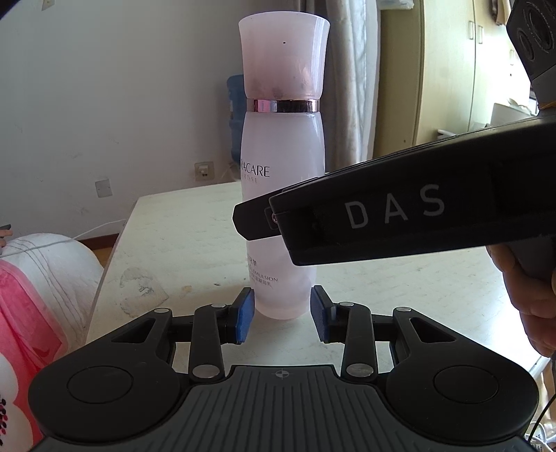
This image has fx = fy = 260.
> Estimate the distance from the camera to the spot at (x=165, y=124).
101.9cm.
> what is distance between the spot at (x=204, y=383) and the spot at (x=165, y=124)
121.4cm.
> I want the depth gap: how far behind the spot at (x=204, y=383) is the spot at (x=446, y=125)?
81.3cm.
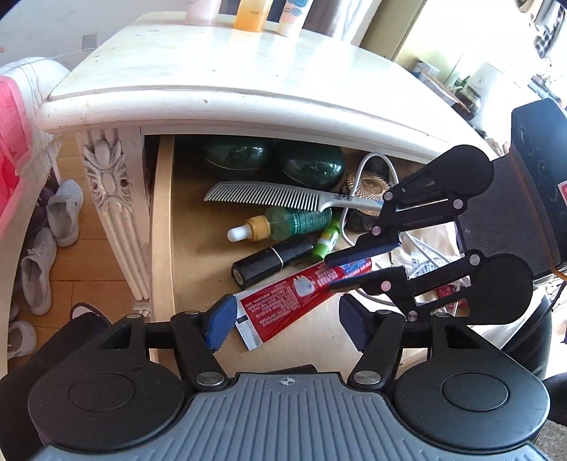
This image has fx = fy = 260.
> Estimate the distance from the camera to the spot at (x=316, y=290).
19.8cm.
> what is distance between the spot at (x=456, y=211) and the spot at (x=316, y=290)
11.6cm.
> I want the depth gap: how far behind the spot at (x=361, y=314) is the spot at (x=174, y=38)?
7.1cm.
